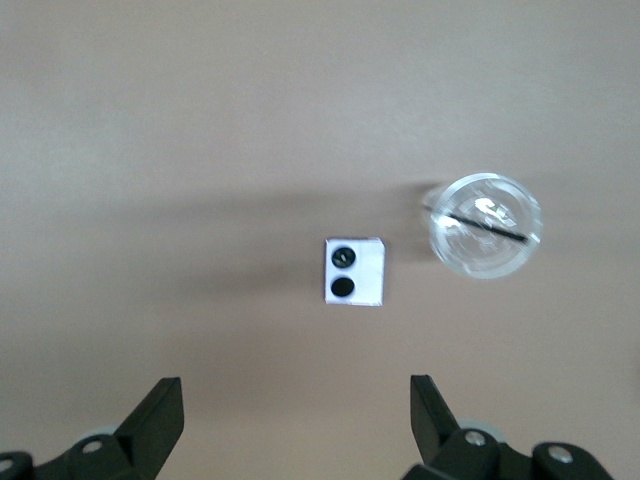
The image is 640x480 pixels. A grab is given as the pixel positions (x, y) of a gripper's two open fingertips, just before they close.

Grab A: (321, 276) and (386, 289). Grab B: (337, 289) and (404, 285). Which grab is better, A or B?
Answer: A

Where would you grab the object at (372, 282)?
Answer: [[319, 271], [388, 272]]

